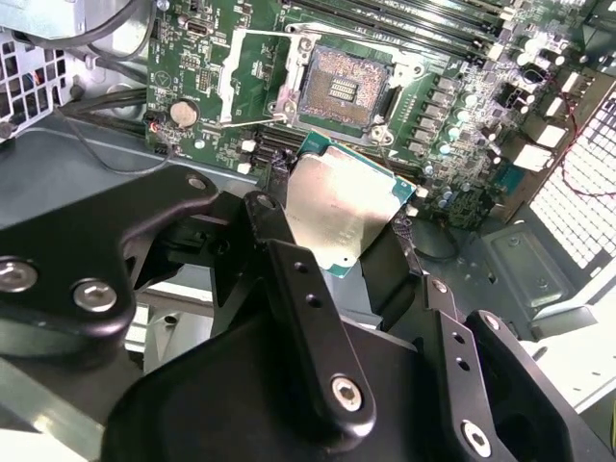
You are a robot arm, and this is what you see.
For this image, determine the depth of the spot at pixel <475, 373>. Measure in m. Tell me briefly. About 0.085 m.
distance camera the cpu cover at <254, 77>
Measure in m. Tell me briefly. Looks like 0.281 m.
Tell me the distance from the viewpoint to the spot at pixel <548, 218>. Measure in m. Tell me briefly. It's 0.275 m away.
